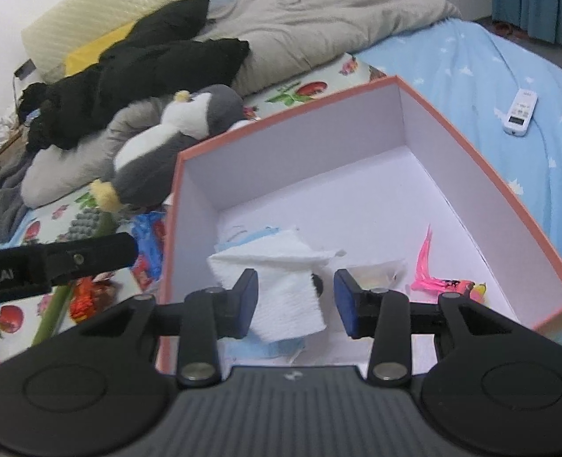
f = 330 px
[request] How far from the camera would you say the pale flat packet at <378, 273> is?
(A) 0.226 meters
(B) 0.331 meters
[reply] B
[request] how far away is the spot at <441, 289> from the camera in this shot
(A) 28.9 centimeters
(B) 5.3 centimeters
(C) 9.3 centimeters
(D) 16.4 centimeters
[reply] A
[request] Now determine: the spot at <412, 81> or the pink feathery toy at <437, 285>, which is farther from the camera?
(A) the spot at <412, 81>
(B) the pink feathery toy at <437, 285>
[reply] A
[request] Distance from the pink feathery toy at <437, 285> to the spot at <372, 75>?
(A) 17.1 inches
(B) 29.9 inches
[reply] A
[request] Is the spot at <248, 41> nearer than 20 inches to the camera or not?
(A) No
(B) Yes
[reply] A
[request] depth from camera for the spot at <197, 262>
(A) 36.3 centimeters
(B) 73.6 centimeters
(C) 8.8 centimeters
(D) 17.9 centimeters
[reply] A
